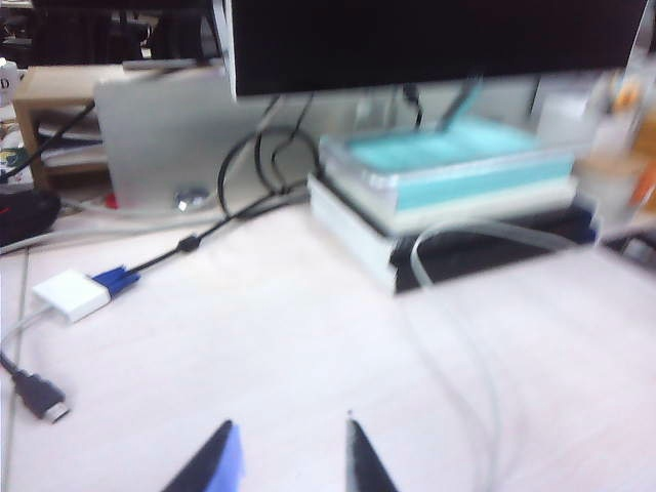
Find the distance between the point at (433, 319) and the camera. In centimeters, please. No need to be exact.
around 43cm

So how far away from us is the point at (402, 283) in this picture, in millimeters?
around 458mm

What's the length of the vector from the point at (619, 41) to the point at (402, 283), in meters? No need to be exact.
around 0.43m

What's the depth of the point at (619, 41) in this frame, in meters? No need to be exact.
around 0.58m

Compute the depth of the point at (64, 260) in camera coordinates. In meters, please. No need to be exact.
around 0.49m

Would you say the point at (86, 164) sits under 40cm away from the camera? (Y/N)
N

